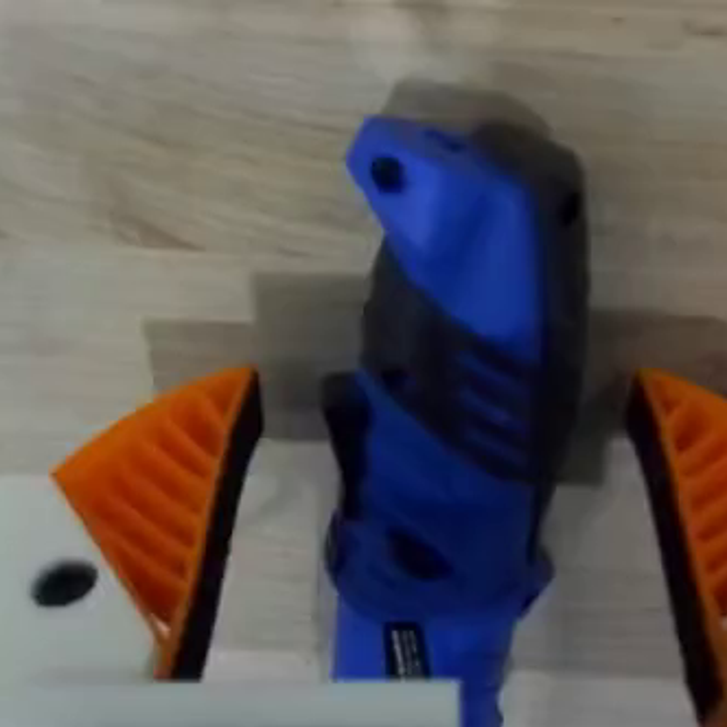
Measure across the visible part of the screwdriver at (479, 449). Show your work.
True span ≈ 5.7 cm
Edge pixels: (332, 434), (563, 458)
Span in pixels = √((563 − 332)² + (458 − 434)²) = 232 px
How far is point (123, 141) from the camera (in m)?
0.183
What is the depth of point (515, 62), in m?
0.170
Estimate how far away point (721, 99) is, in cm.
17.1
